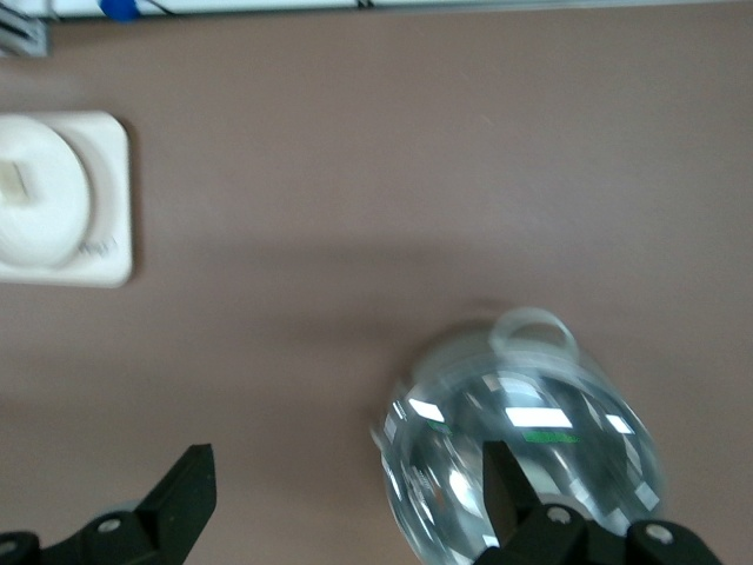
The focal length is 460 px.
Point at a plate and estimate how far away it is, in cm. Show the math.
Location: (42, 230)
Endpoints: (45, 125), (45, 267)
Apparent size = 267 − 125 = 142 px
Physical size ≈ 19.0 cm
Distance = focal length × physical size / apparent size = 460 × 19.0 / 142 = 61.5 cm
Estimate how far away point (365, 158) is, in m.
0.533
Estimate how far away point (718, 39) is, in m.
0.453
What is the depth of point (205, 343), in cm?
60.1
